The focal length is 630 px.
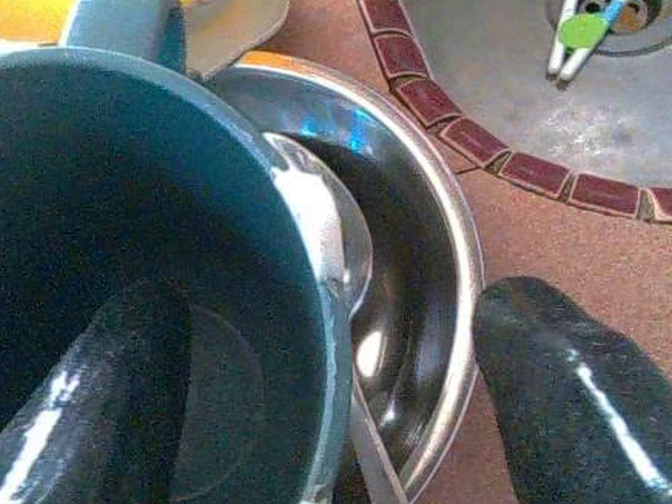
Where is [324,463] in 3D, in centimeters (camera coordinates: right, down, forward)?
(-0.1, 2.2, 6.5)

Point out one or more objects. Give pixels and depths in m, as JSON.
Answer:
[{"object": "round shiny metal bowl", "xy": [421, 239], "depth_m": 0.155}]

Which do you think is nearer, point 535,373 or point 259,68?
point 535,373

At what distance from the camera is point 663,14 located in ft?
1.260

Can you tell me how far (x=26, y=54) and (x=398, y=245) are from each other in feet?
0.316

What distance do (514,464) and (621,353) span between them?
2.1cm

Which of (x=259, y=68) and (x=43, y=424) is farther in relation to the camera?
(x=259, y=68)

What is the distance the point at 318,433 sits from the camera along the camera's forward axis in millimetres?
67

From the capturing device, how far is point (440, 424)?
0.134 meters

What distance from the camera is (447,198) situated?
0.157m

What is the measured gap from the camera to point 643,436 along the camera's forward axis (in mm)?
62

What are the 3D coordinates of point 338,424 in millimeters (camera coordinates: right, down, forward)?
(0, 19, 66)

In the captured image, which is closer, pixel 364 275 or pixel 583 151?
pixel 364 275

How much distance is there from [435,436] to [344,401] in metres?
0.072

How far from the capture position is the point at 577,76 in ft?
1.237

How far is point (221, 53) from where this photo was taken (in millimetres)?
174

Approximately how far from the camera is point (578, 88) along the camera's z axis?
373 mm
